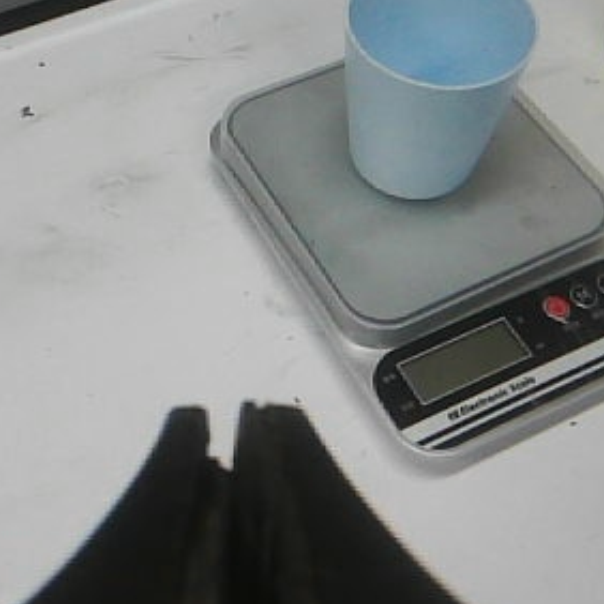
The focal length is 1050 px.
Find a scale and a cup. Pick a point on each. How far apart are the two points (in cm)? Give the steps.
Scale: pixel (493, 307), depth ≈ 44.8 cm
Cup: pixel (438, 28), depth ≈ 44.3 cm
Gap across the image ≈ 12.0 cm
Depth gap = 44.8 - 44.3 = 0.5 cm
Total distance = √(gap across the image² + depth gap²) = √(12.0² + 0.5²) = 12.0 cm
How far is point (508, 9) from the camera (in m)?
0.421
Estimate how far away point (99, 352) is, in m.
0.459
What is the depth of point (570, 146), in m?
0.486
